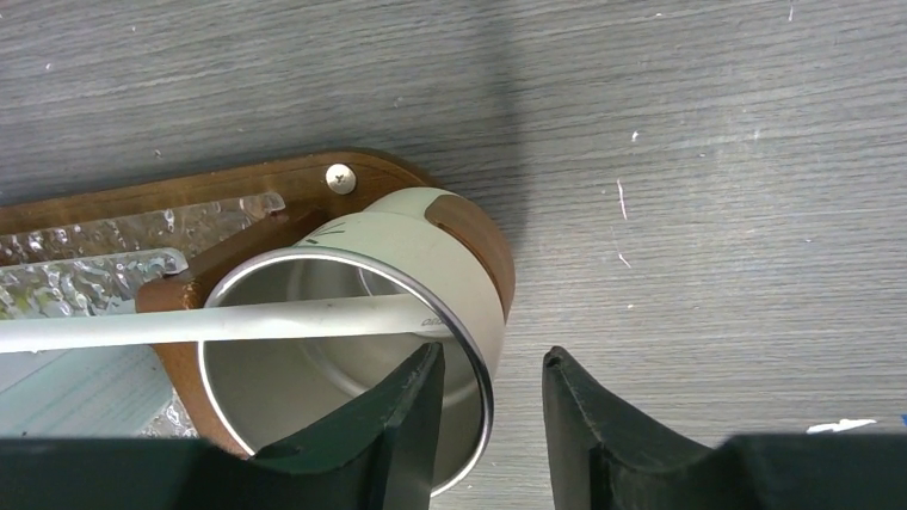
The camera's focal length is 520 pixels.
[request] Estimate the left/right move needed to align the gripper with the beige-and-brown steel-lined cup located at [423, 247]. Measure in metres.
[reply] 0.018 m to the left
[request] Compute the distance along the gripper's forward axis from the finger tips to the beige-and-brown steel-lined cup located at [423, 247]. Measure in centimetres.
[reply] 2.1 cm
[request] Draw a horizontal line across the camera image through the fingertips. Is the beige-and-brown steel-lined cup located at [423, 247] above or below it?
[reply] above
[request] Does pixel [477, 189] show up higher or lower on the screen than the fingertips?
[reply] higher
